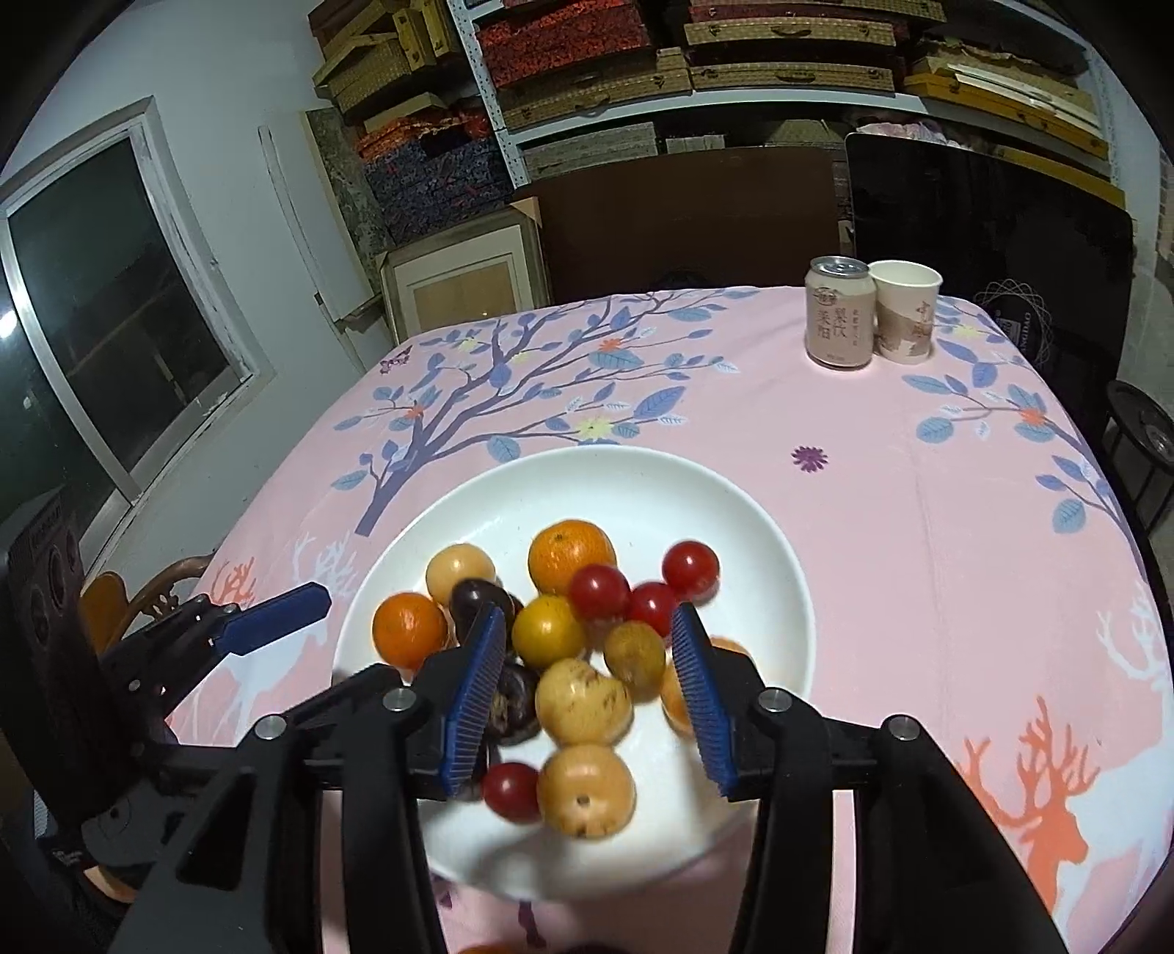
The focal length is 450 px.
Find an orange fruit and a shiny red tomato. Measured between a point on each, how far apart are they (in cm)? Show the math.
Orange fruit: pixel (564, 548), depth ≈ 22.8 cm
Shiny red tomato: pixel (690, 568), depth ≈ 21.6 cm
Difference across the image ≈ 6.3 cm
Depth difference = 22.8 - 21.6 = 1.2 cm
Total distance = √(difference across the image² + depth difference²) = √(6.3² + 1.2²) = 6.4 cm
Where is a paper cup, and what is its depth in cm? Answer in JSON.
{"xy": [907, 286], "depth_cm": 27.6}
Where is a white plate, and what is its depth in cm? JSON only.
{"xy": [650, 498], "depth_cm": 27.5}
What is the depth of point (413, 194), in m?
1.244
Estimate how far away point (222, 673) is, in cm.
27.1
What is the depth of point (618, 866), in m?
0.135
